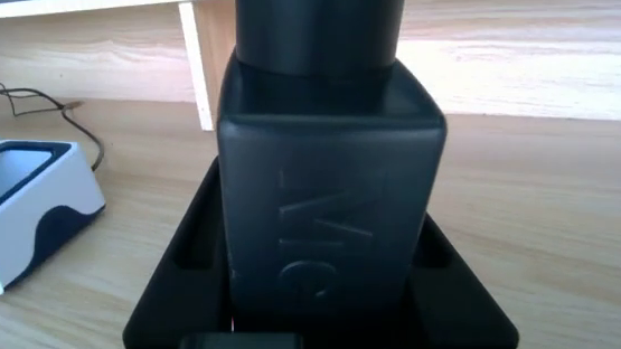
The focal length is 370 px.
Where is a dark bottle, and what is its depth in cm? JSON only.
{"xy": [332, 126], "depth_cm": 5.5}
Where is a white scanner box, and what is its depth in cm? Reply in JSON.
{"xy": [13, 203], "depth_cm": 24.9}
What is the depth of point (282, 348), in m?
0.061
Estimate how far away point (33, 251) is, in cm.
26.5
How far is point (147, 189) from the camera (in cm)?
35.9
